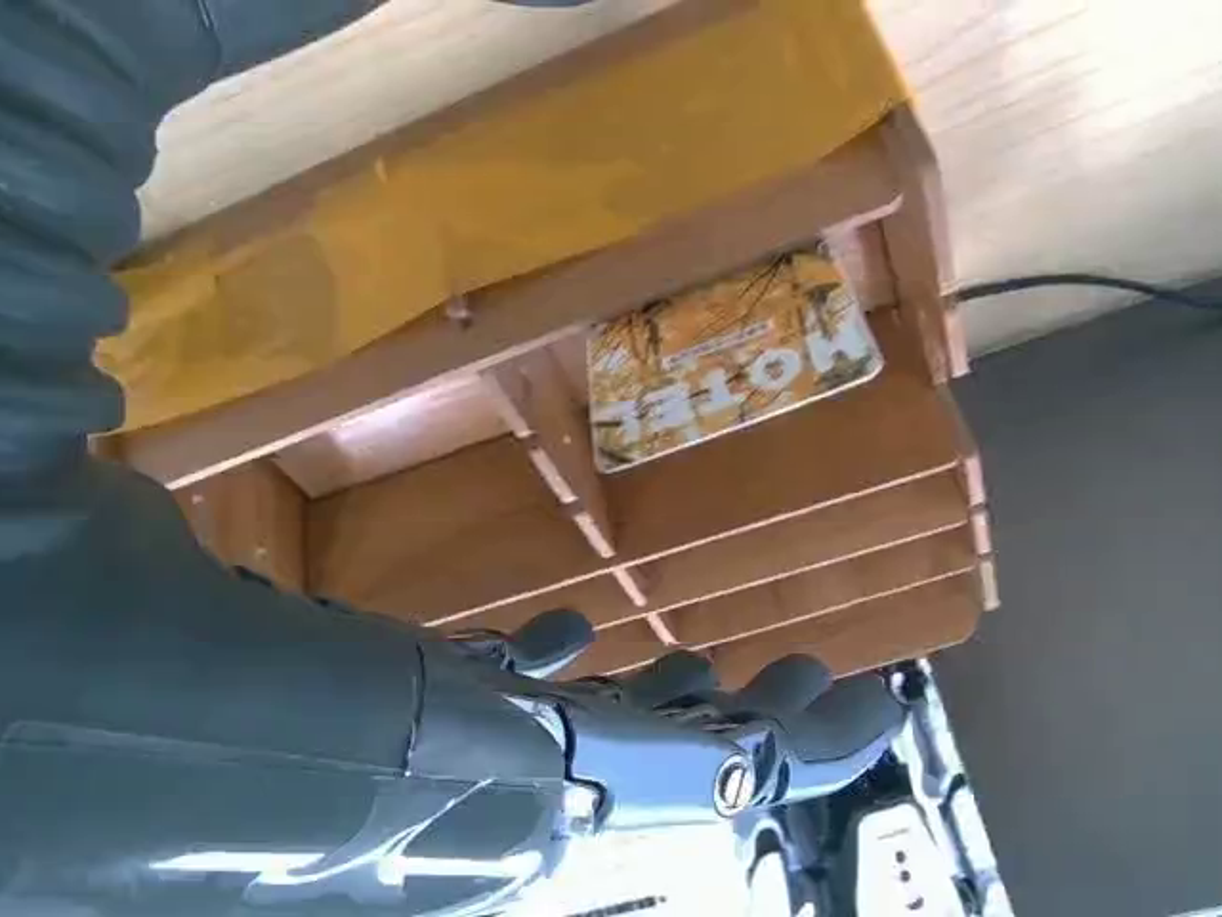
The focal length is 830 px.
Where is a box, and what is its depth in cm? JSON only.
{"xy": [505, 287], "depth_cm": 18.4}
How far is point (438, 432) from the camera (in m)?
0.262
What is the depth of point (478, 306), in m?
0.185
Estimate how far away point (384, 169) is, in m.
0.202
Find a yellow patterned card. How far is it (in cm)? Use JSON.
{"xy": [736, 354], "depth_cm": 15.9}
